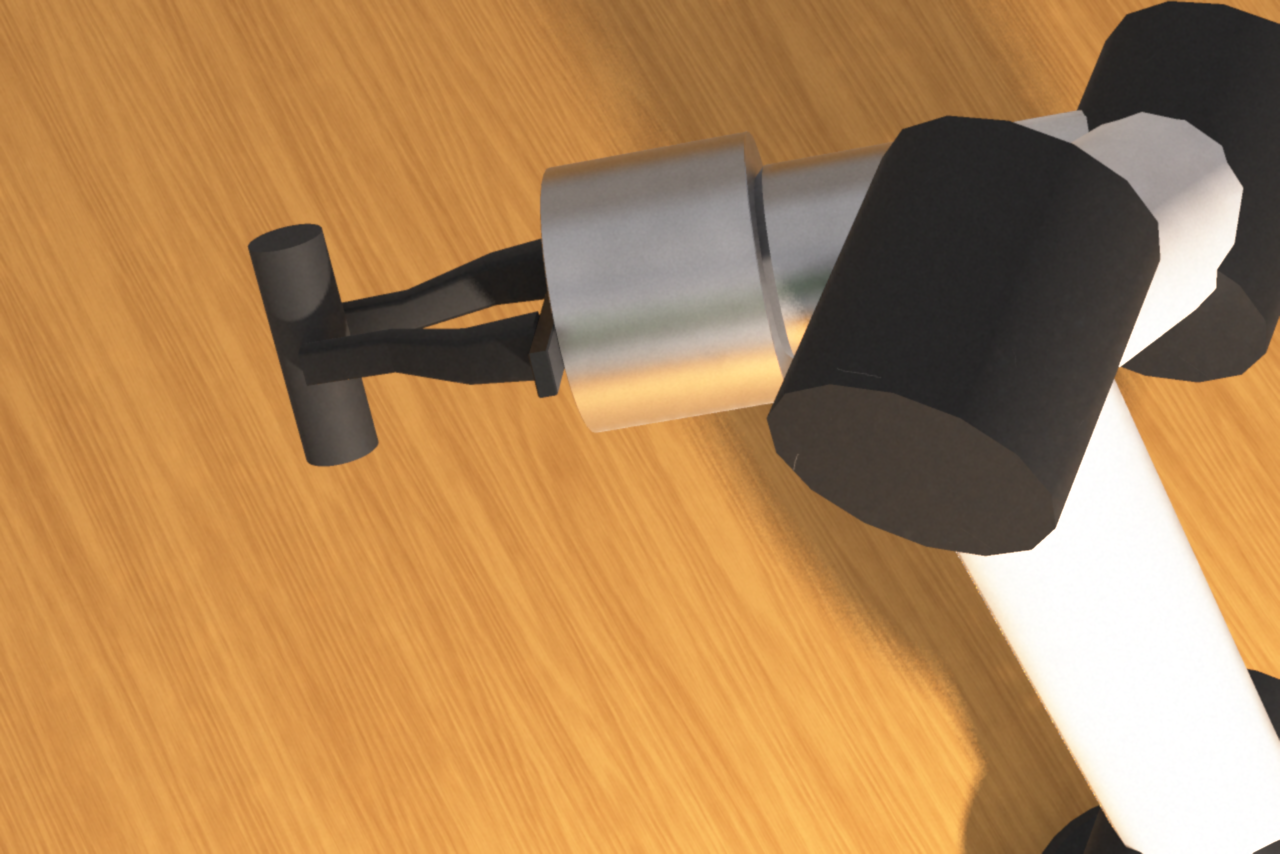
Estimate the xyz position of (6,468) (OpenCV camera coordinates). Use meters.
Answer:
(-0.249, 0.016, 1.198)

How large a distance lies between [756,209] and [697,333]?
0.140ft

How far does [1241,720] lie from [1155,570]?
97 millimetres

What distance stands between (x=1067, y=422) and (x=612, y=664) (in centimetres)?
44.0

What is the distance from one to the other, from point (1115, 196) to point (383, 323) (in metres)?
0.278

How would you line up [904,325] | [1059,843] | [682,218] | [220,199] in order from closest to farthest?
[904,325]
[682,218]
[1059,843]
[220,199]

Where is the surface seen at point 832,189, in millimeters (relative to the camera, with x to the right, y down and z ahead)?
(57, -70, 901)

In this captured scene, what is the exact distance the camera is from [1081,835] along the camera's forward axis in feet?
3.615

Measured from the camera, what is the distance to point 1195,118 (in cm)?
87.8

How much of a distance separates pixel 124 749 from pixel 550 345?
0.342m

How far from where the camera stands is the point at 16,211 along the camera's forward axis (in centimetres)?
125.0

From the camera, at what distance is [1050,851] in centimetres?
110.1

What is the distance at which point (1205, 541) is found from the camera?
46.97 inches

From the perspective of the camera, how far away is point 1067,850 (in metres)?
1.099

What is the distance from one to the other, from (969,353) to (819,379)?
1.48 inches

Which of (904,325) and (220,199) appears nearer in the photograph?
(904,325)

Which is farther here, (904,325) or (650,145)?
(650,145)

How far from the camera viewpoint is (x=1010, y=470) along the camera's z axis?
74.4cm

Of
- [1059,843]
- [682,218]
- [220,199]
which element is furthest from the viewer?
[220,199]

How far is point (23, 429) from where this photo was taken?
1.206 m

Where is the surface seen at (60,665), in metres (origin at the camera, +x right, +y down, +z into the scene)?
(-0.221, 0.091, 1.162)

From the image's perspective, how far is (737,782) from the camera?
1146mm

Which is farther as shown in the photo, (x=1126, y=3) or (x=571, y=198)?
(x=1126, y=3)
